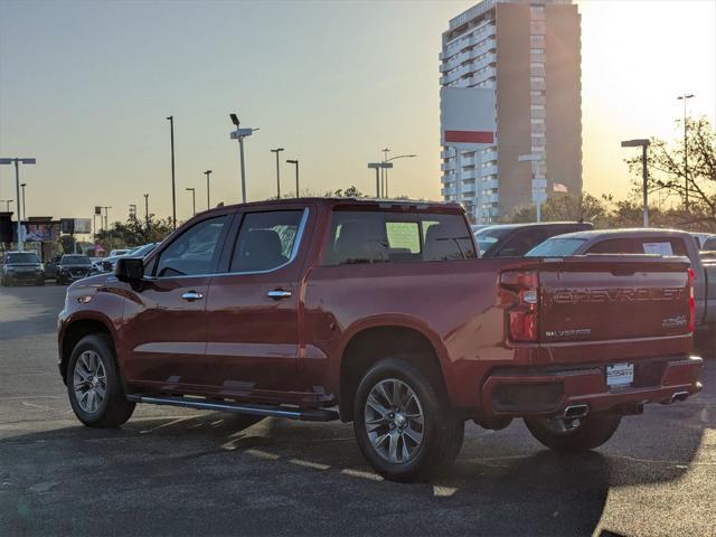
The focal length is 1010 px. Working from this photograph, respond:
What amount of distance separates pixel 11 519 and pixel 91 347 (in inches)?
135

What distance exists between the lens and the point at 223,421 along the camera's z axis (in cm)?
939

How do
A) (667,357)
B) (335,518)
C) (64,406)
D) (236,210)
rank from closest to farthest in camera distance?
1. (335,518)
2. (667,357)
3. (236,210)
4. (64,406)

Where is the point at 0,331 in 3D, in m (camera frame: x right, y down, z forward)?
(-7.26, 1.28, 20.55)

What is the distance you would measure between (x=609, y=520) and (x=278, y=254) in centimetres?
324

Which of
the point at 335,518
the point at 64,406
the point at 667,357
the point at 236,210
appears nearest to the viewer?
the point at 335,518

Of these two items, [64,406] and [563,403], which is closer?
[563,403]

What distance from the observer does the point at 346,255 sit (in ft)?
24.8

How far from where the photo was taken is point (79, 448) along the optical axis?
7.99 m

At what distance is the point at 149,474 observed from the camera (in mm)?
6973

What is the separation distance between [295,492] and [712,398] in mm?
5581

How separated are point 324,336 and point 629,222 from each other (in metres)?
51.6

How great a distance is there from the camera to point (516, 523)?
5609mm

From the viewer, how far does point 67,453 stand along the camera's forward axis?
25.4 feet

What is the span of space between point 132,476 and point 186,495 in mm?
764

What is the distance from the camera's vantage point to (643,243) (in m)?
14.0

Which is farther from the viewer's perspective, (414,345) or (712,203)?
(712,203)

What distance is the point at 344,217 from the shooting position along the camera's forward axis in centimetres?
764

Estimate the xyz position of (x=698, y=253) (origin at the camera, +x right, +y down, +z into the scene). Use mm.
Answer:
(4725, -209, 14023)

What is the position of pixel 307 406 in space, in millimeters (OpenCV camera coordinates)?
(-366, 993, 7270)

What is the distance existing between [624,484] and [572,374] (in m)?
0.90

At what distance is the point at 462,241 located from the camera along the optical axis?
27.2 ft
